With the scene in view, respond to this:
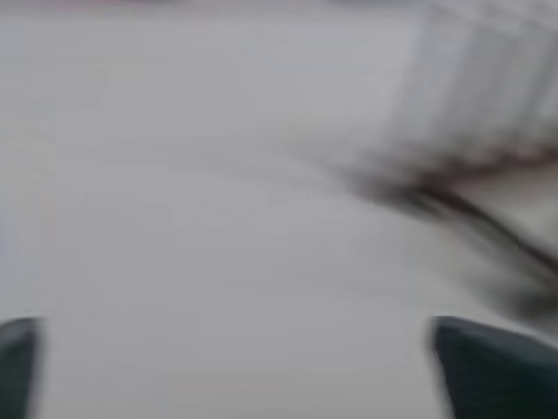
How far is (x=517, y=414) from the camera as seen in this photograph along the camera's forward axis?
0.276ft

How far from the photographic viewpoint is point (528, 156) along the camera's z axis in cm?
42.8

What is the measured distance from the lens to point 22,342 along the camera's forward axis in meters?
0.090

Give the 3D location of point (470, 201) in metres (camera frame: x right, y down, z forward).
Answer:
(0.095, -0.003, 0.382)

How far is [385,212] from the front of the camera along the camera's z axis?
1.231 ft

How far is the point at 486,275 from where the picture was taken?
0.346m

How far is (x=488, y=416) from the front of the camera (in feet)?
0.299

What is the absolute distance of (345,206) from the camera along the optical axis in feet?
1.210

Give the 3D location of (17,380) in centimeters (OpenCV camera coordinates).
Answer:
(-3.3, 2.2, 8.6)

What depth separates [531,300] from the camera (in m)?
0.334

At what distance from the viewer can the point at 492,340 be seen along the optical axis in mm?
93
